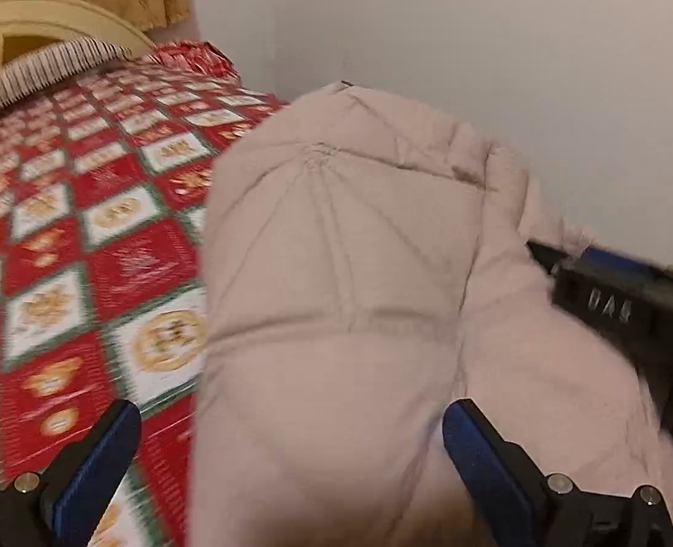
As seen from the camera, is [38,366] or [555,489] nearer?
[555,489]

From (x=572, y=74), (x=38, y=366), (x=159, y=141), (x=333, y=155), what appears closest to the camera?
(x=333, y=155)

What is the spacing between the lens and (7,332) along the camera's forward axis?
0.731 feet

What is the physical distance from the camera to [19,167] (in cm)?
46.2

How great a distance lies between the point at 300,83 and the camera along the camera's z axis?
69.82 inches

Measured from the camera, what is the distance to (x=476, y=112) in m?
1.144

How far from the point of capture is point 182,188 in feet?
1.254

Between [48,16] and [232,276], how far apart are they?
5.615ft

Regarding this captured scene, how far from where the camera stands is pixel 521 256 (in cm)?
16.5

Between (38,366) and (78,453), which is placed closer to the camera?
(78,453)

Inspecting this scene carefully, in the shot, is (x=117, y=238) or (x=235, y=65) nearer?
(x=117, y=238)

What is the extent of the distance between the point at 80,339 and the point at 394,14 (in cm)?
144.3

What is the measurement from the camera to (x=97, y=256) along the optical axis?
0.980 ft

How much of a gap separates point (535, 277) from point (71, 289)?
336 millimetres

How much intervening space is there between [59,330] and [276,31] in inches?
77.10

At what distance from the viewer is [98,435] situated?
0.076 m

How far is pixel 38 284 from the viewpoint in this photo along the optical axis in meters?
0.267

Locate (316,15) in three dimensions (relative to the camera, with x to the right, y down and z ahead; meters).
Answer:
(-0.054, -1.181, 1.433)

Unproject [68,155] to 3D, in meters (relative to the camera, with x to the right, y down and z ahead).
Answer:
(-0.425, -0.201, 0.477)

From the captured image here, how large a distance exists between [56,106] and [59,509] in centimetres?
112.8

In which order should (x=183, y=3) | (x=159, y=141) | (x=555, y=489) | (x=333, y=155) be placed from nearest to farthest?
(x=555, y=489) < (x=333, y=155) < (x=159, y=141) < (x=183, y=3)

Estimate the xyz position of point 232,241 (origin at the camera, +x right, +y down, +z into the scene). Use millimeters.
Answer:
(-38, -12, 136)

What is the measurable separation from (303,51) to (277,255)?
185.4 centimetres
